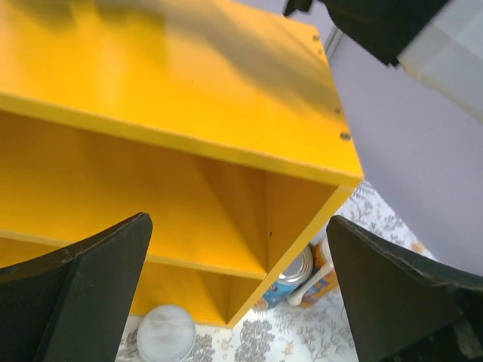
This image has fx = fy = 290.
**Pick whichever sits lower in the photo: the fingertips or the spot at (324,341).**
the spot at (324,341)

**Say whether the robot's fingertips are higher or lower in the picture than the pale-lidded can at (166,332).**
higher

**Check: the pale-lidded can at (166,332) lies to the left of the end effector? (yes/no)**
yes

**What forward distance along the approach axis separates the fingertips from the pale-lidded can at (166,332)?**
around 7 mm

